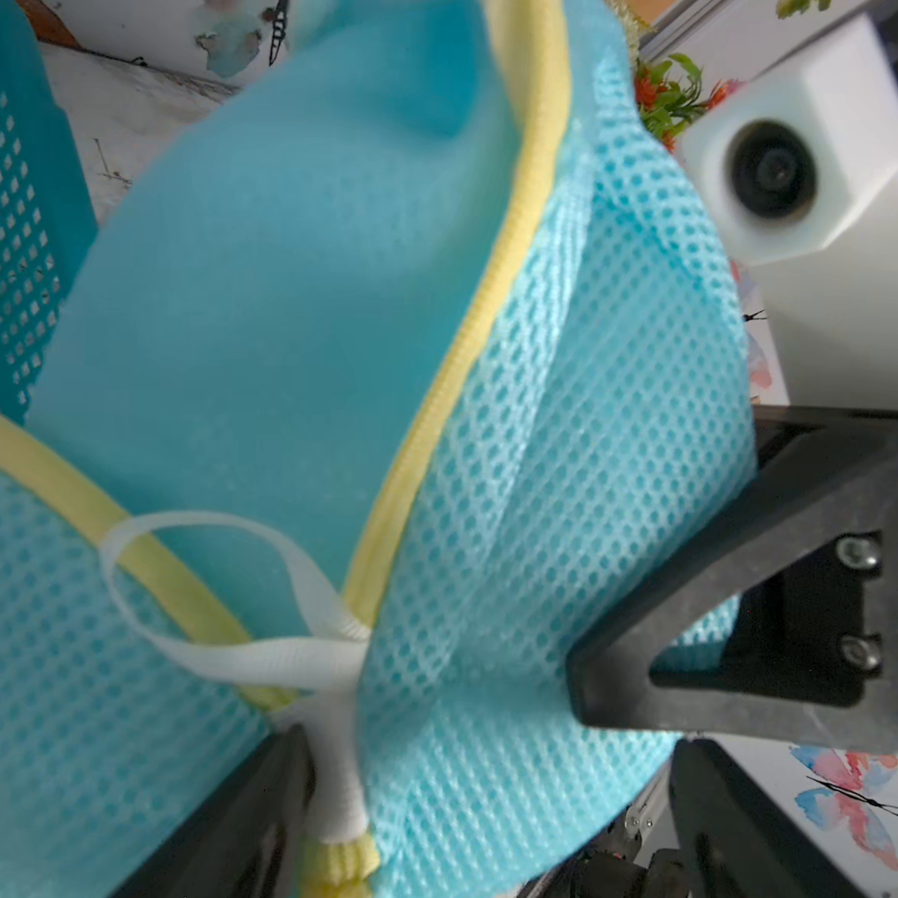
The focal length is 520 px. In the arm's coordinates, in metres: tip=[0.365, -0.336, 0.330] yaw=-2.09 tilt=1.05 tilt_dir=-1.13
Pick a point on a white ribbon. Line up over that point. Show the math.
White ribbon: pixel (332, 668)
Where the gripper would land: (486, 761)
Error right in the picture ≈ -0.033 m
Error up in the picture ≈ 0.016 m
Picture right, in the arm's axes = (cos(yaw), sin(yaw)) = (cos(-2.09), sin(-2.09)) = (-0.496, -0.868)
Picture up, in the arm's axes = (-sin(yaw), cos(yaw)) = (0.868, -0.496)
Move = error right × picture right + error up × picture up = -0.033 × (-0.496, -0.868) + 0.016 × (0.868, -0.496) = (0.030, 0.021) m
New position = tip + move = (0.365, -0.336) + (0.030, 0.021) = (0.395, -0.315) m
Distance to move = √(0.030² + 0.021²) = 0.037 m
Lined up already (within 0.02 m)? 0.037 ≥ 0.02, so no
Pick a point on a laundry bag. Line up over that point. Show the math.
Laundry bag: pixel (410, 212)
Where the gripper would land: (486, 761)
Error right in the picture ≈ -0.036 m
Error up in the picture ≈ 0.080 m
Picture right, in the arm's axes = (cos(yaw), sin(yaw)) = (cos(-2.09), sin(-2.09)) = (-0.496, -0.868)
Picture up, in the arm's axes = (-sin(yaw), cos(yaw)) = (0.868, -0.496)
Move = error right × picture right + error up × picture up = -0.036 × (-0.496, -0.868) + 0.080 × (0.868, -0.496) = (0.087, -0.008) m
New position = tip + move = (0.365, -0.336) + (0.087, -0.008) = (0.452, -0.344) m
Distance to move = √(0.087² + (-0.008)²) = 0.087 m
Lined up already (within 0.02 m)? 0.087 ≥ 0.02, so no
